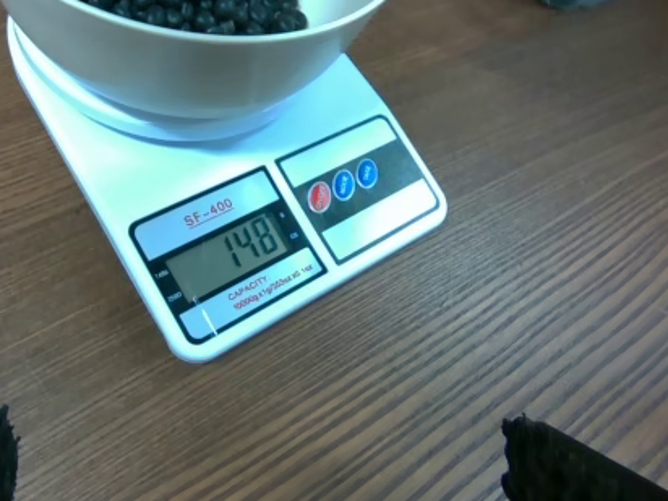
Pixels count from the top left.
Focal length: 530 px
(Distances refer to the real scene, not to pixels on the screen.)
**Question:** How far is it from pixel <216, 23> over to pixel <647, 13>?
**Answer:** 14.4 in

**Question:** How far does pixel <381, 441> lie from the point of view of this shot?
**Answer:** 9.0 in

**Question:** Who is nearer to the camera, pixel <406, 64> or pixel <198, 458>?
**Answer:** Pixel <198, 458>

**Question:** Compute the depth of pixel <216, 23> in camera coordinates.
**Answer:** 8.6 in

